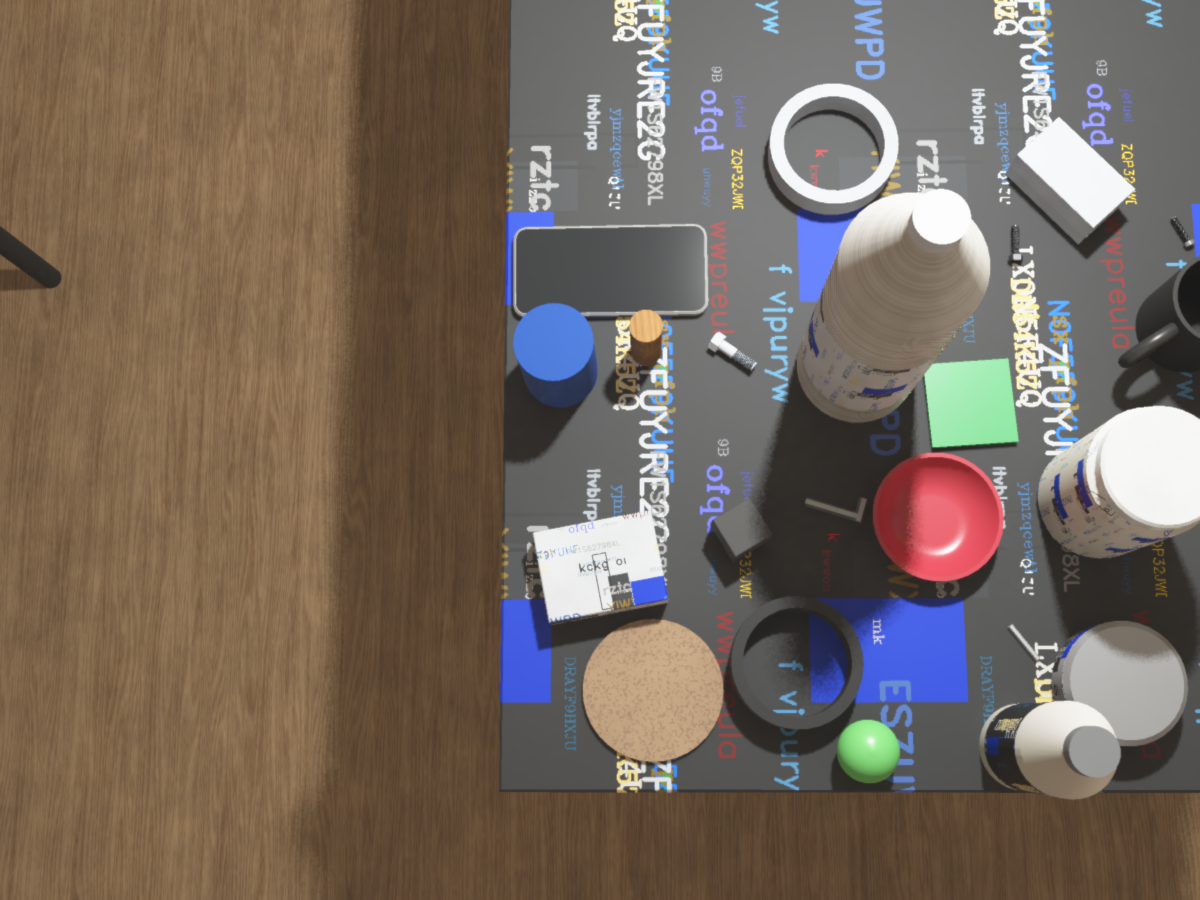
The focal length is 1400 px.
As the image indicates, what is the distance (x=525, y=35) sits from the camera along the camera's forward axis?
3.622ft

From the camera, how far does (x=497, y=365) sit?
181.0cm

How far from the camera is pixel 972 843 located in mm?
1677

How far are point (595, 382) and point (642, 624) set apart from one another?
18.3cm

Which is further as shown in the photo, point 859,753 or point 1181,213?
point 1181,213

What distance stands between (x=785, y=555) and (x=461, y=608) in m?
0.80

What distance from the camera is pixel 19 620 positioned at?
5.799 ft

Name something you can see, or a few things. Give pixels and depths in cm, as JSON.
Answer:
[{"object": "bolt", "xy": [730, 351], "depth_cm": 103.9}, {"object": "cylinder", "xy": [556, 354], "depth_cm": 96.8}]

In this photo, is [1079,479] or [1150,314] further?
[1150,314]

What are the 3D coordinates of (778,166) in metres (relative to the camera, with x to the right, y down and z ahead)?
(0.134, -0.212, 1.051)

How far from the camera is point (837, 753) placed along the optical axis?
3.181 ft

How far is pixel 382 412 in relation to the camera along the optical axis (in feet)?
5.92

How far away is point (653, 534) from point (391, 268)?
3.108 ft

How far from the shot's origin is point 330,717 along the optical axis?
68.16 inches

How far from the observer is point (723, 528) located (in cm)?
99.2

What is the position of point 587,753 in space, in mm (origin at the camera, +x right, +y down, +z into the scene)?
(-9, 216, 996)

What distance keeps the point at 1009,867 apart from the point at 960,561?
2.696 feet

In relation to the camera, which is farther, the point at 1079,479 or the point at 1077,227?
the point at 1077,227
